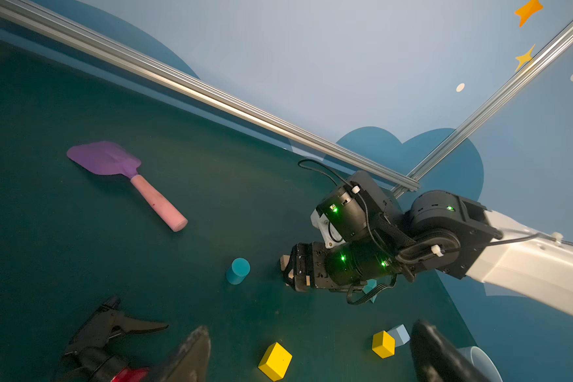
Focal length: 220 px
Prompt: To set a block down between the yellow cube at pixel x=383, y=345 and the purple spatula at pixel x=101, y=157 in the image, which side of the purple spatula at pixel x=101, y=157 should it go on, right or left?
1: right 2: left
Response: 1

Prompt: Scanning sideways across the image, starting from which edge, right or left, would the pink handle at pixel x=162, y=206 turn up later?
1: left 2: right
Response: 2

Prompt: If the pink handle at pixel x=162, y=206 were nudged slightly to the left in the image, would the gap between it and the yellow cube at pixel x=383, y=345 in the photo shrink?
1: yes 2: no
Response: 2

